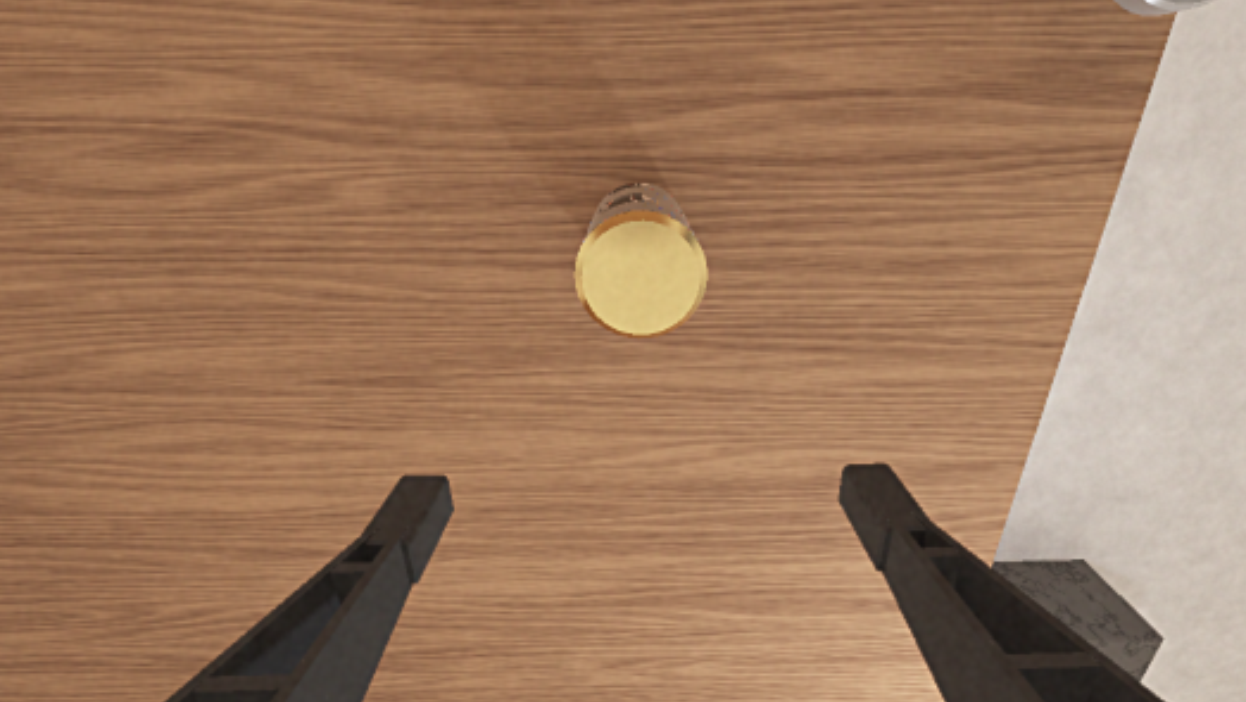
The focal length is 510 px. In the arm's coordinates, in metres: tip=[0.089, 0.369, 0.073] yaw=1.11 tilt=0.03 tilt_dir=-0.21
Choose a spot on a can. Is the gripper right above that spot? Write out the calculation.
Can: at (640, 262)
Spot straight below the gripper: (639, 265)
Gap right in the picture ≈ 0.001 m
Gap up in the picture ≈ 0.002 m
Picture right, in the arm's axes = (cos(yaw), sin(yaw)) = (cos(1.11), sin(1.11)) = (0.445, 0.896)
Picture up, in the arm's axes = (-sin(yaw), cos(yaw)) = (-0.896, 0.445)
Move = gap right × picture right + gap up × picture up = 0.001 × (0.445, 0.896) + 0.002 × (-0.896, 0.445) = (-0.001, 0.002) m
Goal = tip + move = (0.089, 0.369) + (-0.001, 0.002) = (0.088, 0.371) m
Length of the move = √((-0.001)² + 0.002²) = 0.002 m
Lined up (within 0.02 m)? 0.002 < 0.02, so yes
